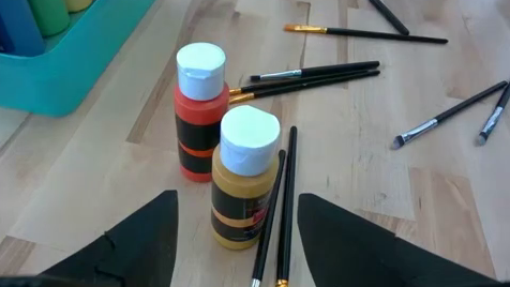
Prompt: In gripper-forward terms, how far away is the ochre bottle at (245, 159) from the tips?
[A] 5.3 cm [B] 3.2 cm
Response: A

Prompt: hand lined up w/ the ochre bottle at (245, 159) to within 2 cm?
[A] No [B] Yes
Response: B

